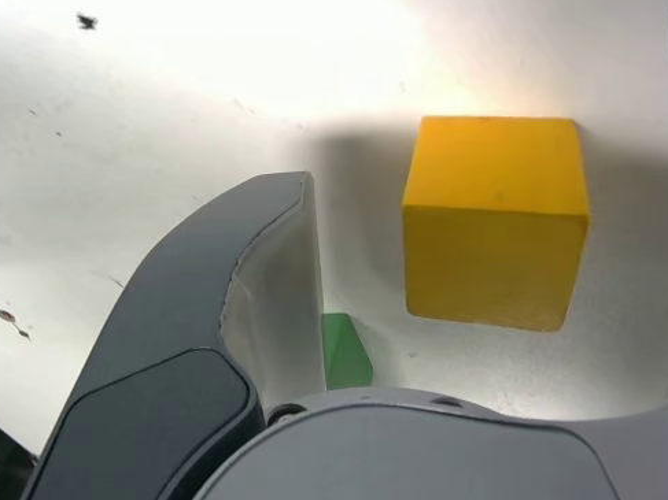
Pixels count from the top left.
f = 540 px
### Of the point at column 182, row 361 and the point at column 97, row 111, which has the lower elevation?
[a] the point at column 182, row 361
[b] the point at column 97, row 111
[b]

